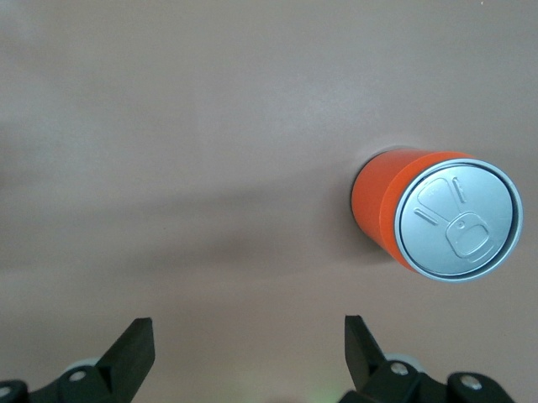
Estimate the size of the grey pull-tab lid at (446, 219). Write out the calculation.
Physical size ≈ 16.2 cm
Edge pixels: (396, 219), (521, 219)
Apparent size = 521 − 396 = 125 px
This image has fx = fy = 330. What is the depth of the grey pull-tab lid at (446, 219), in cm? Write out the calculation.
Distance = focal length × physical size / apparent size = 330 × 16.2 / 125 = 42.8 cm
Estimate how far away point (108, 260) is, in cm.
65.2
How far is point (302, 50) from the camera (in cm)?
57.2
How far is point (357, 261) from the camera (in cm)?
64.6
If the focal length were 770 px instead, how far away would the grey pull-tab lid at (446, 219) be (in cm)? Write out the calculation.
Distance = focal length × physical size / apparent size = 770 × 16.2 / 125 = 99.8 cm
